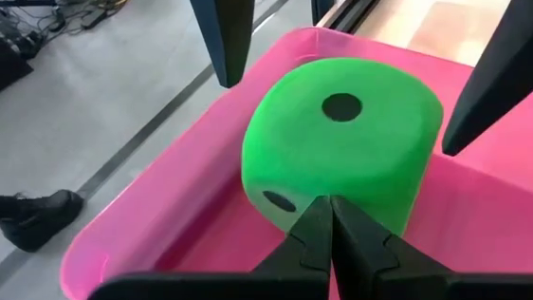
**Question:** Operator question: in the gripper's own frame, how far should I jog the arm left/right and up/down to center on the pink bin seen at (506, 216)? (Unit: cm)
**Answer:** right by 10.8 and down by 3.9

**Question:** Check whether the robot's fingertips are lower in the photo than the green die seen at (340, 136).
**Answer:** Yes.

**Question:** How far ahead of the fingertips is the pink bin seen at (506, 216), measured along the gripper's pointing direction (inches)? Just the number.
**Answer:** 2.2

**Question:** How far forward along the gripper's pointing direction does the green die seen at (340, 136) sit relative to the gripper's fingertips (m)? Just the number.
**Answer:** 0.022

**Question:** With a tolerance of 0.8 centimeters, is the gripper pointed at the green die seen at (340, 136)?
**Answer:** No.

